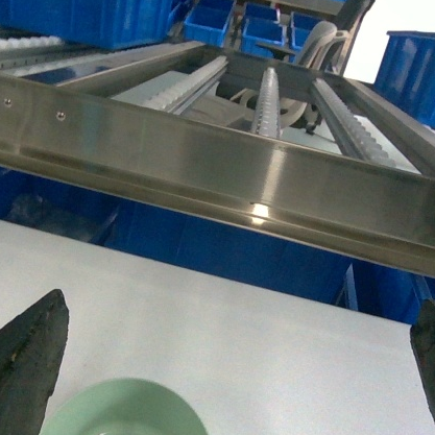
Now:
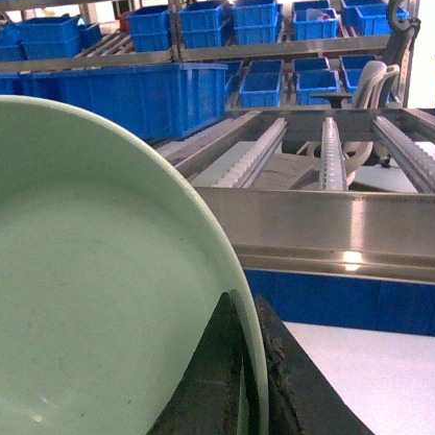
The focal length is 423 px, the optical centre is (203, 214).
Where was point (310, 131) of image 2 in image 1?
[249, 78]
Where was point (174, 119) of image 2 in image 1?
[107, 26]
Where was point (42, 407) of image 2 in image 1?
out of view
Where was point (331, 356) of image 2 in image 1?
[226, 310]
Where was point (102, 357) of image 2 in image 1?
out of view
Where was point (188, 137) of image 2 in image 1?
[119, 50]
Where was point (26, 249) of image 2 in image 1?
out of view
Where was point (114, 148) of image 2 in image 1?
moved
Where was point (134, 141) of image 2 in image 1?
moved
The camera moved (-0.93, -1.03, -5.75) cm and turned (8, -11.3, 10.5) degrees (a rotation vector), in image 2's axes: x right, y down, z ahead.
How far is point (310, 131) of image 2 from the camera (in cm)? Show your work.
In image 1: (249, 78)
Lens distortion: small
With the camera's turn undone = (249, 78) rotated by (-8, 11.3, -10.5) degrees = (312, 123)
Parallax in y = 123 - 131 = -8 px, too small to triangulate
Depth by eye: about 125.8 cm
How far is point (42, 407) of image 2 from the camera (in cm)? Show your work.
In image 1: out of view, so can't triangulate
Depth by eye: about 12.9 cm
